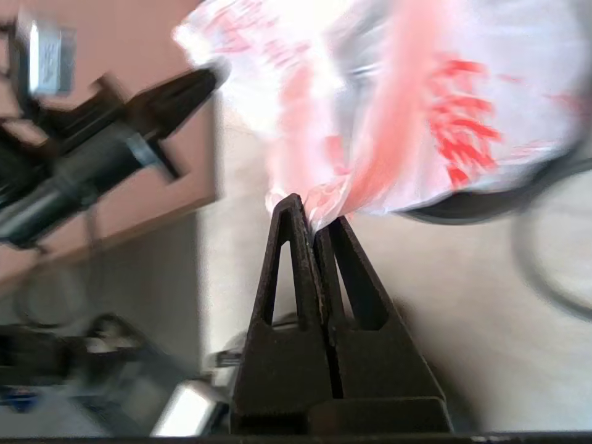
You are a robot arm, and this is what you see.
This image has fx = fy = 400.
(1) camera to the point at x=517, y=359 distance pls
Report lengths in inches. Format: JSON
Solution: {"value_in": 27.7}
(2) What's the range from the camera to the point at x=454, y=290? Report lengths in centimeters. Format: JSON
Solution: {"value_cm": 72.6}
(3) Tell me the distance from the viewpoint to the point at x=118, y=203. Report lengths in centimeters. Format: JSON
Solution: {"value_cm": 76.5}
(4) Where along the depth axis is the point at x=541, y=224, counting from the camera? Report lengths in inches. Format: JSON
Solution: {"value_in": 23.9}
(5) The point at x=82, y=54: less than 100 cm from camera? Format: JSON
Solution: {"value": true}
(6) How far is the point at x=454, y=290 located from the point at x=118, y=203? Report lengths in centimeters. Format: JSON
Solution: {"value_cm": 66.0}
